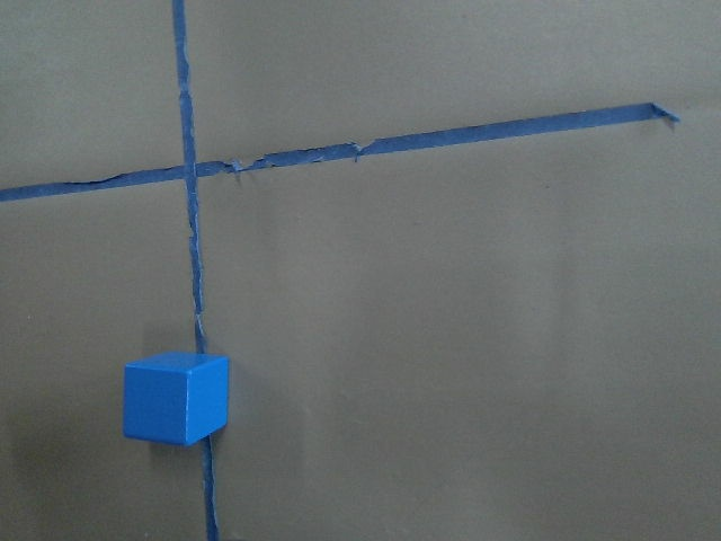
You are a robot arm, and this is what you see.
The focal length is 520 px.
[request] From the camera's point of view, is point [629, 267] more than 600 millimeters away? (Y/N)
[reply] N.
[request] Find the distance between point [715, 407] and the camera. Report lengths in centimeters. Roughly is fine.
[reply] Roughly 30 centimeters.
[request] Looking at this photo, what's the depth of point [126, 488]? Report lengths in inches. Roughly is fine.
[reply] The depth is 16 inches.
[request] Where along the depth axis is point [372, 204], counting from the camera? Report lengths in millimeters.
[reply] Its depth is about 346 millimeters.
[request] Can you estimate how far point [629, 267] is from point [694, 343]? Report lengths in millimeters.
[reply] Roughly 56 millimeters in a straight line.
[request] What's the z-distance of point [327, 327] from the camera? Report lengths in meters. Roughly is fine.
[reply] It's 0.36 meters away.
